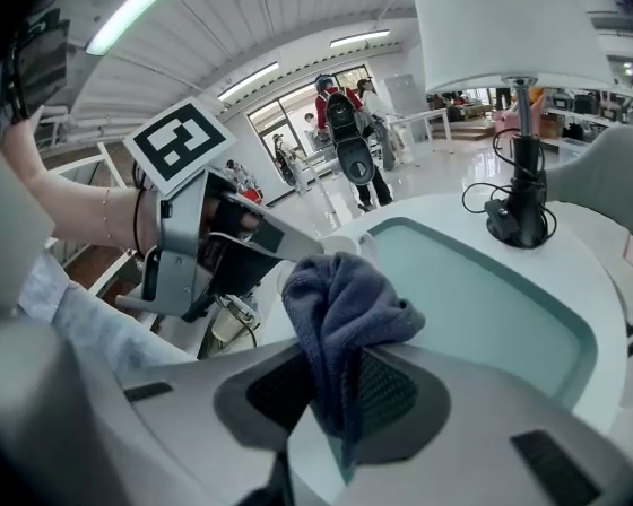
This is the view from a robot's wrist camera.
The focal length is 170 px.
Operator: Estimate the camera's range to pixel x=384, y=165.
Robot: 249.2 centimetres
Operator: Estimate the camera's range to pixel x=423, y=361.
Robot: 6.0 centimetres
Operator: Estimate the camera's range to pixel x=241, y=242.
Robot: 12.3 centimetres
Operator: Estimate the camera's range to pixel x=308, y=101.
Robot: 330.4 centimetres
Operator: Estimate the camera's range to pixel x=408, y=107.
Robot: 270.5 centimetres
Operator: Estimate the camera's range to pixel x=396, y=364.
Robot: 6.4 centimetres
